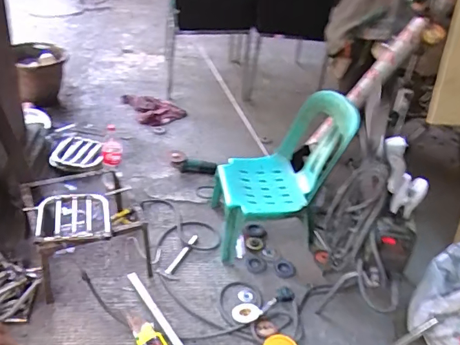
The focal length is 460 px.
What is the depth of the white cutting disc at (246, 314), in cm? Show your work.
Endpoints: (231, 313), (262, 313)
True span: about 11.6 cm
Span in pixels = 262 - 231 = 31 px
Depth = focal length * true span / span in pixels = 460 * 11.6 / 31 = 172.1 cm
